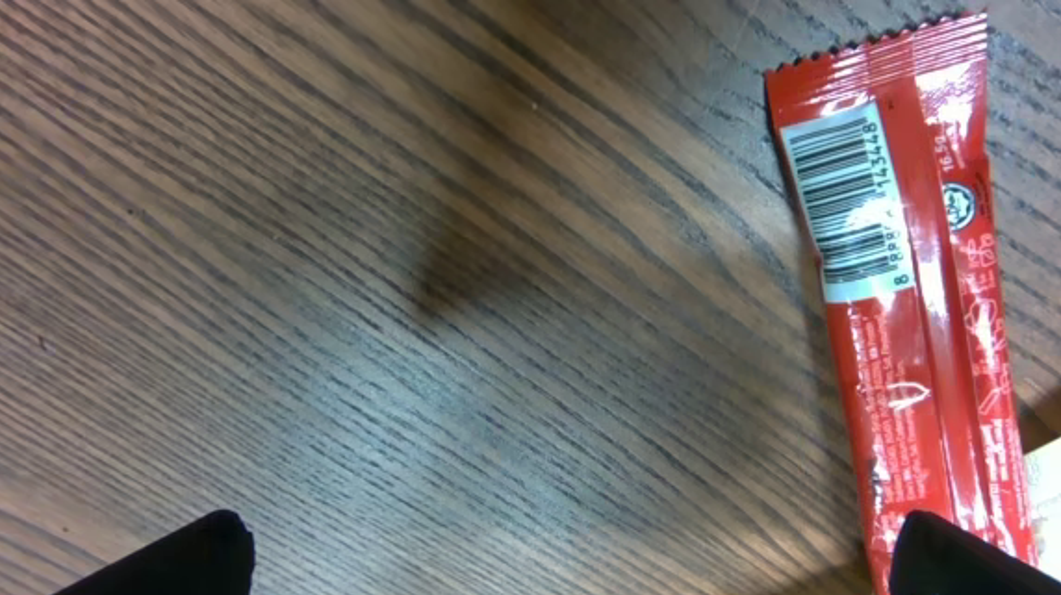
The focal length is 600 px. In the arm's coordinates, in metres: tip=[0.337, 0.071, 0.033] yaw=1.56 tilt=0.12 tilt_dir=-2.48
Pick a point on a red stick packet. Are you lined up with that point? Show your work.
Red stick packet: at (880, 104)
Spot straight below the gripper: (572, 423)
Gap right in the image ≈ 0.051 m
Gap up in the image ≈ 0.068 m
Image right, in the arm's axes = (cos(yaw), sin(yaw)) = (cos(1.56), sin(1.56)) = (0.011, 1.000)
Image up, in the arm's axes = (-sin(yaw), cos(yaw)) = (-1.000, 0.011)
Move = gap right × image right + gap up × image up = 0.051 × (0.011, 1.000) + 0.068 × (-1.000, 0.011) = (-0.067, 0.052) m
New position = tip + move = (0.337, 0.071) + (-0.067, 0.052) = (0.270, 0.123) m
Length of the move = √((-0.067)² + 0.052²) = 0.085 m
Lined up (within 0.02 m)? 0.085 ≥ 0.02, so no
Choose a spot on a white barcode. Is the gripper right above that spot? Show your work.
White barcode: at (839, 154)
Spot straight below the gripper: (572, 423)
Gap right in the image ≈ 0.045 m
Gap up in the image ≈ 0.058 m
Image right, in the arm's axes = (cos(yaw), sin(yaw)) = (cos(1.56), sin(1.56)) = (0.011, 1.000)
Image up, in the arm's axes = (-sin(yaw), cos(yaw)) = (-1.000, 0.011)
Move = gap right × image right + gap up × image up = 0.045 × (0.011, 1.000) + 0.058 × (-1.000, 0.011) = (-0.058, 0.046) m
New position = tip + move = (0.337, 0.071) + (-0.058, 0.046) = (0.279, 0.117) m
Length of the move = √((-0.058)² + 0.046²) = 0.074 m
Lined up (within 0.02 m)? 0.074 ≥ 0.02, so no
